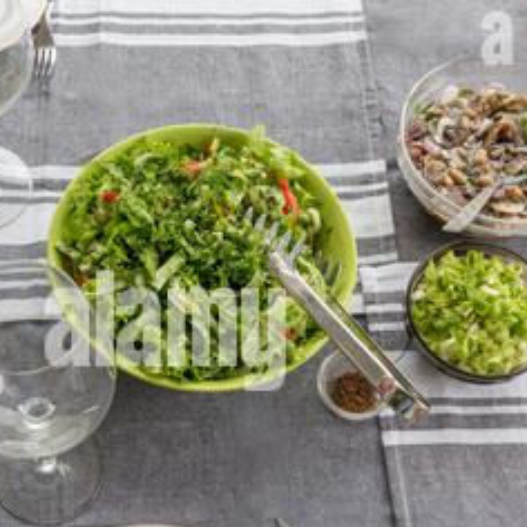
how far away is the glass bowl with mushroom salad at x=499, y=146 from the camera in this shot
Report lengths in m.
It's roughly 1.286m from the lens.

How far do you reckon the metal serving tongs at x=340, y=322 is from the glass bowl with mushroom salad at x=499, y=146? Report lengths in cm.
Looks like 27.8cm.

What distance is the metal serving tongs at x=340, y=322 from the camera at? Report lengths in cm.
The camera is 113.3cm from the metal serving tongs at x=340, y=322.

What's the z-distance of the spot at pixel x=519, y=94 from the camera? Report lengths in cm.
Approximately 131.6cm.

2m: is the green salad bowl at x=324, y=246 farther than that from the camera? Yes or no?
no

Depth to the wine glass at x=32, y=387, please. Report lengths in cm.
Around 112.3cm.

